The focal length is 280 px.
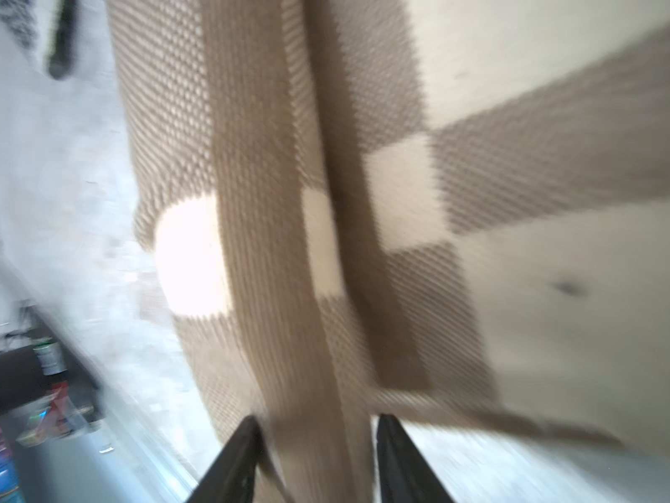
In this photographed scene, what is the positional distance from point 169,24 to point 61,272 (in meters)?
0.359

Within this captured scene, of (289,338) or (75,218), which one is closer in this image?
(289,338)

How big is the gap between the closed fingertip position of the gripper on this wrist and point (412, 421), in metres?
0.050

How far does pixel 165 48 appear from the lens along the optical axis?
0.077 m

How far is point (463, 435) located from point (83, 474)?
544mm

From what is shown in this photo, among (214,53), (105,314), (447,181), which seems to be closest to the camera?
(214,53)

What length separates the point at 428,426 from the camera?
11.9 centimetres

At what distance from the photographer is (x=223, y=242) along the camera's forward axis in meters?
0.077

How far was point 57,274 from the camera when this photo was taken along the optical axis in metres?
0.311

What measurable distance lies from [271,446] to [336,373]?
27 mm

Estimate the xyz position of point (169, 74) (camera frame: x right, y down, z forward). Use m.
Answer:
(-0.046, -0.045, 0.077)

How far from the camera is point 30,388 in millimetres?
293

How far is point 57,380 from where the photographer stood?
313 millimetres

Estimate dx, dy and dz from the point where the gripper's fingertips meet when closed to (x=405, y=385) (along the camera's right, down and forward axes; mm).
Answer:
(34, -2, 26)

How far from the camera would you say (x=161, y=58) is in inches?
3.05

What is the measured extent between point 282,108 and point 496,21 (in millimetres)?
64

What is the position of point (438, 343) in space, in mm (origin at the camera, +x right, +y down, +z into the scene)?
(39, 33, 109)

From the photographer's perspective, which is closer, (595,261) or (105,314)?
(595,261)

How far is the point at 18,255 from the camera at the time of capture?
0.377 m

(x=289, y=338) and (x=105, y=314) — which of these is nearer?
(x=289, y=338)

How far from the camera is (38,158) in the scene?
28.8cm

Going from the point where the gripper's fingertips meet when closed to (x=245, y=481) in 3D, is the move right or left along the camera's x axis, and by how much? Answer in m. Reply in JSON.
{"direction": "left", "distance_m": 0.019}

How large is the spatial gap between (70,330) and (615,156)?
0.471 meters

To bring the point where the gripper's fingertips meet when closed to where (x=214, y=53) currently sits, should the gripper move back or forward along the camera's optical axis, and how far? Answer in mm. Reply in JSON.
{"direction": "back", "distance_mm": 17}

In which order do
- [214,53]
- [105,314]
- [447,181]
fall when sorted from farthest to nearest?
[105,314], [447,181], [214,53]

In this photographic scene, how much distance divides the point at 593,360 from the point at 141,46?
0.160 metres

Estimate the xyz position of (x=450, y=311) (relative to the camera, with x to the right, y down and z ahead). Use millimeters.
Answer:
(42, 21, 104)
